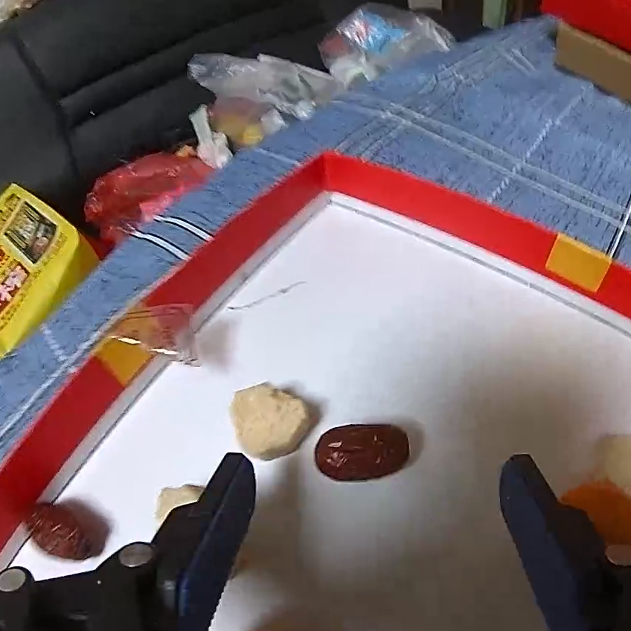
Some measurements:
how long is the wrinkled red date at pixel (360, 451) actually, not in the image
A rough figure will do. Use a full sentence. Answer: Judging from the image, the wrinkled red date at pixel (360, 451) is about 3 cm long.
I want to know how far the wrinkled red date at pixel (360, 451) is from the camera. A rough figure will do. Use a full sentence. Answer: The wrinkled red date at pixel (360, 451) has a depth from the camera of 13 cm.
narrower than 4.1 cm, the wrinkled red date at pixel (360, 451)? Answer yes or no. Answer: Yes.
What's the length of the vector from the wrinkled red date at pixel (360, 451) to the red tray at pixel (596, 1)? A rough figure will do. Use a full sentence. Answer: Between the wrinkled red date at pixel (360, 451) and the red tray at pixel (596, 1), the distance is 39 cm.
